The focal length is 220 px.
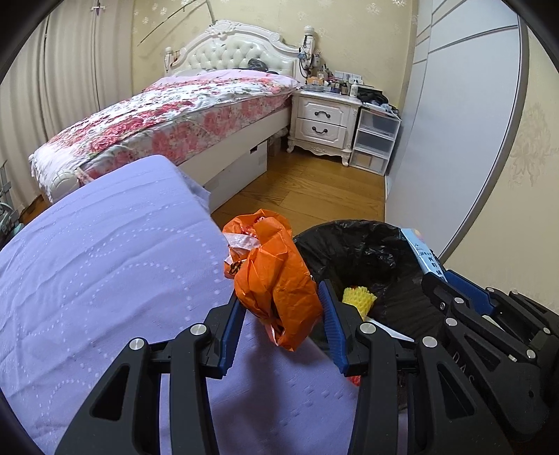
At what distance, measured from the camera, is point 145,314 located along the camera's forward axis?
4.84 inches

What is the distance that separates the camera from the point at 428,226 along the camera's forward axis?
0.526 metres

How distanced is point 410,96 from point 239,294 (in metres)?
1.676

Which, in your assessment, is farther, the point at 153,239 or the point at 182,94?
the point at 182,94

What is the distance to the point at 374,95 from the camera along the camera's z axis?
4.145 ft

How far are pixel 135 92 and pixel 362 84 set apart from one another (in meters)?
2.925

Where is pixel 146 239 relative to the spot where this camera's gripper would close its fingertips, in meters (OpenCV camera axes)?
(-0.127, -0.030, 0.041)

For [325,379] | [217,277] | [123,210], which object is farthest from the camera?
[123,210]

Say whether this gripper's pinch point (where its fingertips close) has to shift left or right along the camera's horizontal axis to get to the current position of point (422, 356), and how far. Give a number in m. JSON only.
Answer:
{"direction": "right", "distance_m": 0.050}

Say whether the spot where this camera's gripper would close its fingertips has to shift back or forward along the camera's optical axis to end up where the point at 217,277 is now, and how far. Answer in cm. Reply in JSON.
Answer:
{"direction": "forward", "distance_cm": 2.1}

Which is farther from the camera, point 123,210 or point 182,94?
point 182,94

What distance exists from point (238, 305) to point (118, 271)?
13.1 centimetres

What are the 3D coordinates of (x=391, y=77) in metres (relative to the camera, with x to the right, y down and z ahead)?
(0.952, -1.372, 1.317)

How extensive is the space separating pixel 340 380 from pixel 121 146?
717 millimetres

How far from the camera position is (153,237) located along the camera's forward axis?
0.175 metres

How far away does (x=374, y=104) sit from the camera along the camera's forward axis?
1.278m

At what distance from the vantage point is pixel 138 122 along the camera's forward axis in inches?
20.68

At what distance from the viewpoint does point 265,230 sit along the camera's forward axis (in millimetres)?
105

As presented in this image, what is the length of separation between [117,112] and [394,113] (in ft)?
6.099

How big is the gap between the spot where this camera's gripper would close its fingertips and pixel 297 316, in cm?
3.7

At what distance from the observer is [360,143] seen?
1.527 metres

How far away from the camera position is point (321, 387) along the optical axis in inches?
3.96

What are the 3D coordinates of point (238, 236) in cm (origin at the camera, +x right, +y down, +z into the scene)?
(-2.4, 0.1, 11.3)

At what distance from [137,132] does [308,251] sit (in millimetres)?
643

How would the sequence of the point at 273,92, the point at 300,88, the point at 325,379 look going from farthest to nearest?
the point at 300,88 > the point at 273,92 > the point at 325,379

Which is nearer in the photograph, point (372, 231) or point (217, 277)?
point (217, 277)

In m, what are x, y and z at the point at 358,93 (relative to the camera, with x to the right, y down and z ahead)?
(0.609, -1.134, 1.378)
